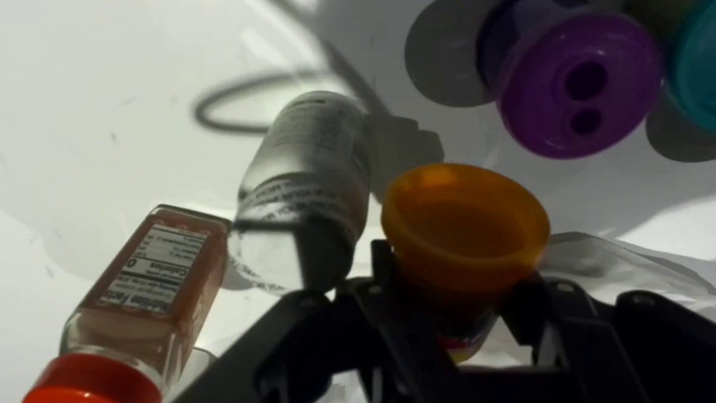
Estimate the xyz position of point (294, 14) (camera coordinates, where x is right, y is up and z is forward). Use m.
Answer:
(-0.025, 0.074, 0.179)

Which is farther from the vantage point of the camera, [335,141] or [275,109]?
[275,109]

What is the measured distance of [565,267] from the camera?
8.69 inches

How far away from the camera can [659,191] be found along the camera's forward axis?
213mm

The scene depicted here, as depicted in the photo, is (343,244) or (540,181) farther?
(540,181)

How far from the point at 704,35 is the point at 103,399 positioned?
0.219 meters

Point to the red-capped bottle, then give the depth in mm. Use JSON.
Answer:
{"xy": [140, 289], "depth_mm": 190}

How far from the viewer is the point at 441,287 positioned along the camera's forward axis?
129 mm

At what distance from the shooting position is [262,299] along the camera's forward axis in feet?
0.899

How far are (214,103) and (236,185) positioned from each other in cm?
4.4

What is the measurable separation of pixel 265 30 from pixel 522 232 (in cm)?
12.7

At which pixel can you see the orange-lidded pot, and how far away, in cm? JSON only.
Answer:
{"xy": [466, 218], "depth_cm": 15.0}

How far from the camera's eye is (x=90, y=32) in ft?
0.619

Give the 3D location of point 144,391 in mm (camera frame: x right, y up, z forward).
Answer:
(-79, -71, 166)

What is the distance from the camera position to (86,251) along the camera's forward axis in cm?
26.0

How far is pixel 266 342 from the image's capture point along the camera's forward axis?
0.101 m

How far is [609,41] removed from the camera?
0.123 meters

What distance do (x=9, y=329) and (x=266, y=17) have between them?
28.7 cm

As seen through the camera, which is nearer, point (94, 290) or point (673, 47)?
point (673, 47)
